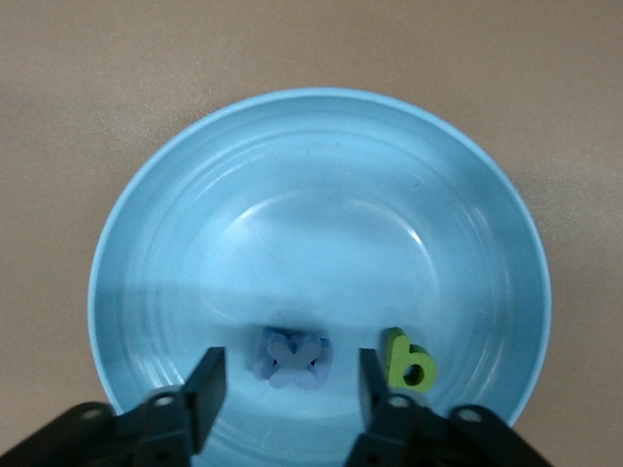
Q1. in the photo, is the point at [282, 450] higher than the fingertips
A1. no

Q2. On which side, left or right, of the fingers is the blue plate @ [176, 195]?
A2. left

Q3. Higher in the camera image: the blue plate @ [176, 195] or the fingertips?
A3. the blue plate @ [176, 195]

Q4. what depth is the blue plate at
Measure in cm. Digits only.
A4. 16.2

